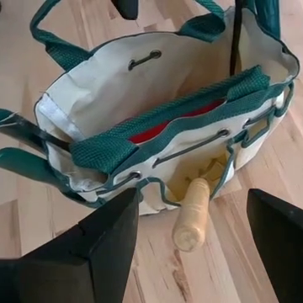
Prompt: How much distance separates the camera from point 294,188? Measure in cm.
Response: 27.8 centimeters

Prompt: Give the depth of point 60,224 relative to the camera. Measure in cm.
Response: 32.1 centimeters

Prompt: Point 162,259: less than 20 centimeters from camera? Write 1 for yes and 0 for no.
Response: 0

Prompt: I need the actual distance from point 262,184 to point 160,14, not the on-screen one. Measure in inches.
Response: 11.5 inches

